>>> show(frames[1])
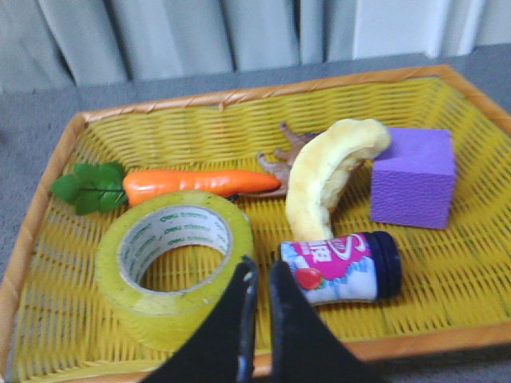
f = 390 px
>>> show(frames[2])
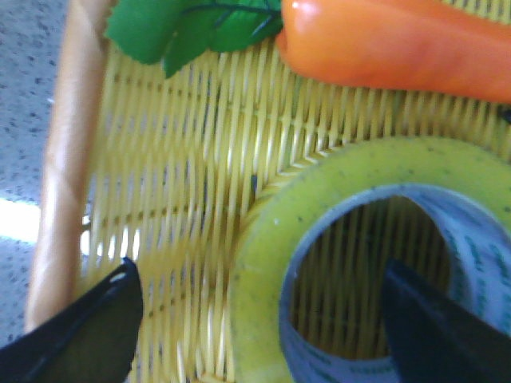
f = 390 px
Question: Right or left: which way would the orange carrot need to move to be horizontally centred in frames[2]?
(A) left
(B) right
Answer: A

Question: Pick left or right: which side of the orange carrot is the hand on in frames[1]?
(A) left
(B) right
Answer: B

